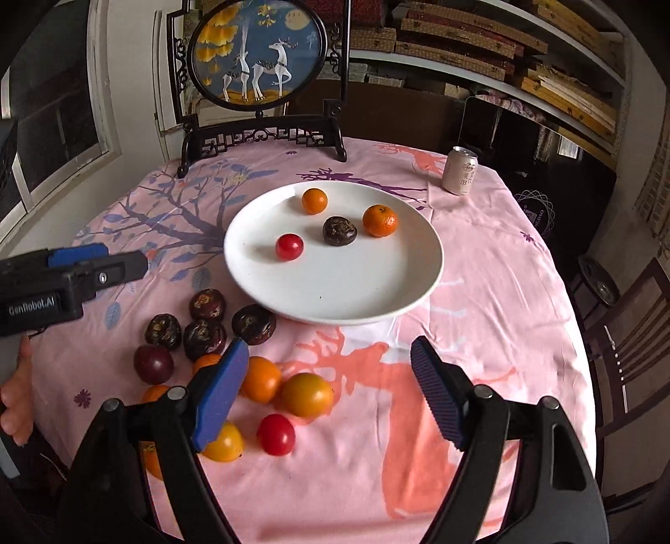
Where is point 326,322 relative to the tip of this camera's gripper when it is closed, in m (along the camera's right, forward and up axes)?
(-0.005, 0.076, -0.003)

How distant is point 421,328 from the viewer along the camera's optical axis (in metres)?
0.244

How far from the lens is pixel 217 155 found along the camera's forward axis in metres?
0.542

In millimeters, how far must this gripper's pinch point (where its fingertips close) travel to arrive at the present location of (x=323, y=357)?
100

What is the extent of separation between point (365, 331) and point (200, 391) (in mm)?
185

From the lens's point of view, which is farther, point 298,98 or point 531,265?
point 298,98

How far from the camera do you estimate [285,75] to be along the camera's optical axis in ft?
1.431

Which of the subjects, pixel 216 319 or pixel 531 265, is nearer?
pixel 216 319

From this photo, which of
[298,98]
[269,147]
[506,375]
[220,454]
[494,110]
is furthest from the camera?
[298,98]

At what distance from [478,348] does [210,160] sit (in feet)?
2.089

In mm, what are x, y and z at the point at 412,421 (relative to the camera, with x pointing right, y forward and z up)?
(66, 178, -121)

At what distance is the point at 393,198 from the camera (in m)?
0.359

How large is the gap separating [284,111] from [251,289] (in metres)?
1.195

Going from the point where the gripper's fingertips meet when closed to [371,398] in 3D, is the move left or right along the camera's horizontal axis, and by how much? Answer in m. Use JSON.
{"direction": "right", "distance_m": 0.032}

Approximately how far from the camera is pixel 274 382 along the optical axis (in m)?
0.178

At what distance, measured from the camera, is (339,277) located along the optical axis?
28.1 centimetres

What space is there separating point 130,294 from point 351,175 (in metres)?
0.425

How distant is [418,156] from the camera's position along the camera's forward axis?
1.968 feet

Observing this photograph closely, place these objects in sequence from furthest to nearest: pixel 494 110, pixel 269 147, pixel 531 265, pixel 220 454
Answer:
pixel 494 110 → pixel 269 147 → pixel 531 265 → pixel 220 454

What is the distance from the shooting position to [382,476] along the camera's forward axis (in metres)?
0.147

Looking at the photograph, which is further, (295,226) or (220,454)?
(295,226)

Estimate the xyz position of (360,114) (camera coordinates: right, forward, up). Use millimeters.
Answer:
(135, 1040, 744)

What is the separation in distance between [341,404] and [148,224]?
407 millimetres

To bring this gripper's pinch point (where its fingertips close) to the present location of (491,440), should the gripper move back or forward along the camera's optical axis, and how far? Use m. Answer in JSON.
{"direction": "back", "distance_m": 0.080}

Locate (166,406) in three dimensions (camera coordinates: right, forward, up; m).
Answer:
(-0.053, 0.062, -0.043)

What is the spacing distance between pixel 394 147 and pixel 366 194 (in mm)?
358

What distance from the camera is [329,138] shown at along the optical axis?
56.5 centimetres
